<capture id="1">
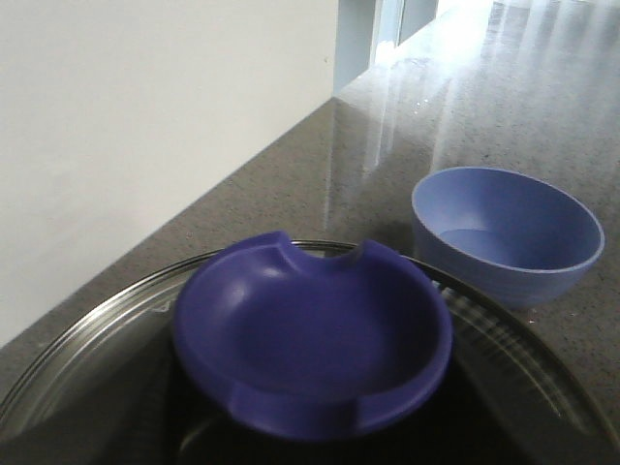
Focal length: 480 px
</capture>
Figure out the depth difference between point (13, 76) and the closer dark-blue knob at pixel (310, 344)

18.3 centimetres

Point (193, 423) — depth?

14.5 centimetres

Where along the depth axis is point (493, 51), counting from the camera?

101.2 centimetres

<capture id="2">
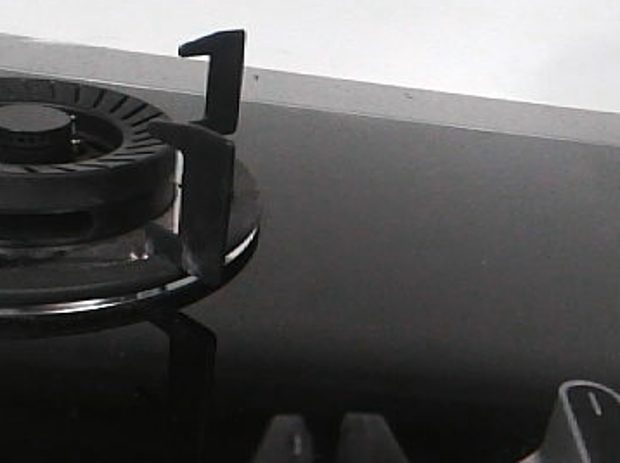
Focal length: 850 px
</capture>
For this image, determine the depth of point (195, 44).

37.2 centimetres

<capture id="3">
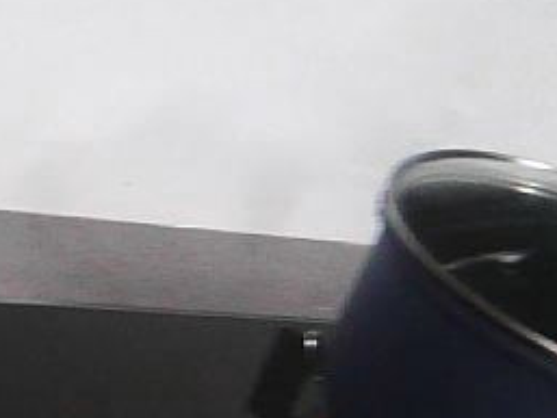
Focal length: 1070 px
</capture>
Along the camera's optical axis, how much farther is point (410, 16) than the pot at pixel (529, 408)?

28.4 centimetres

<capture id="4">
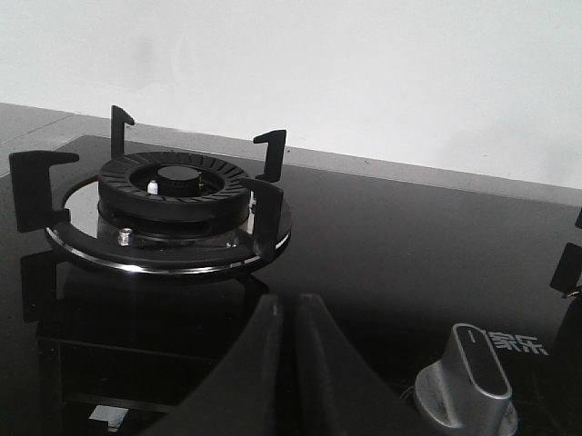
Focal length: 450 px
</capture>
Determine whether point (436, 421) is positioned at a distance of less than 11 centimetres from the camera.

No

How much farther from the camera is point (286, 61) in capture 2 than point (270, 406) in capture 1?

50.3 centimetres

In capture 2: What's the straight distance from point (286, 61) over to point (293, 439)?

50.4 centimetres

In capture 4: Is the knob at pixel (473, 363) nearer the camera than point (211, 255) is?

Yes

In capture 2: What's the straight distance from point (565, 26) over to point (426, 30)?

9.4 centimetres

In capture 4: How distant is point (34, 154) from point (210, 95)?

33.9 centimetres

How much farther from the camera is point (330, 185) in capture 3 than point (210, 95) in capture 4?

10.4 centimetres

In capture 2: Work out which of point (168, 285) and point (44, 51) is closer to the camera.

Point (168, 285)

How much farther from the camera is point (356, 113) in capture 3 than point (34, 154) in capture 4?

39.9 centimetres

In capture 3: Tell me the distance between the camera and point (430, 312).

37.3 centimetres

